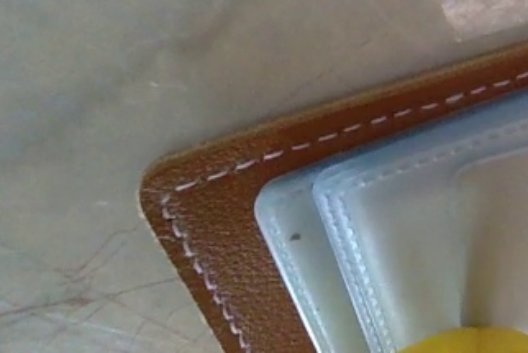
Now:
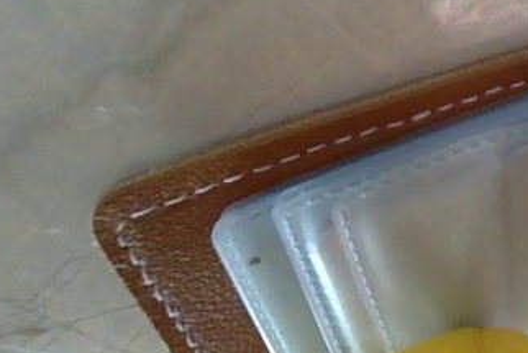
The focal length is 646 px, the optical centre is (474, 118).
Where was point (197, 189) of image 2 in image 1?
[239, 164]
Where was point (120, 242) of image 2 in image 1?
[164, 214]
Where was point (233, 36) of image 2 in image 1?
[280, 16]
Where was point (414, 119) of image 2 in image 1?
[447, 101]
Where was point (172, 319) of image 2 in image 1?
[211, 291]
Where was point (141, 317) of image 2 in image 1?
[181, 290]
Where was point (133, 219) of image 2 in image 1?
[178, 191]
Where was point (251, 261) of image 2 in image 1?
[291, 237]
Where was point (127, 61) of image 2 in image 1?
[179, 38]
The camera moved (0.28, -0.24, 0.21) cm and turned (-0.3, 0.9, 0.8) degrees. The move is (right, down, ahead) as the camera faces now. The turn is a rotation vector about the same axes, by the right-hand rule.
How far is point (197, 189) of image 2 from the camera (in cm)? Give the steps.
In image 1: (239, 164)
Lens distortion: small
With the camera's turn undone = (239, 164) rotated by (0.3, -0.9, -0.8) degrees = (228, 164)
Parallax in x = 228 - 197 = 31 px
Pixels from centre = 228 - 474 = -246 px
Depth = (focal length * move right - pixels from centre * move ahead) / parallax = (646 * 0.28 - (-246) * 0.21) / 31 = (180.88 - (-51.66)) / 31 = 232.54 / 31 = 7.5 cm
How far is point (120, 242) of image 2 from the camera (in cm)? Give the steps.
In image 1: (164, 214)
Lens distortion: small
With the camera's turn undone = (164, 214) rotated by (0.3, -0.9, -0.8) degrees = (153, 216)
Parallax in x = 153 - 120 = 33 px
Pixels from centre = 153 - 474 = -321 px
Depth = (focal length * move right - pixels from centre * move ahead) / parallax = (646 * 0.28 - (-321) * 0.21) / 33 = (180.88 - (-67.41)) / 33 = 248.29 / 33 = 7.5 cm
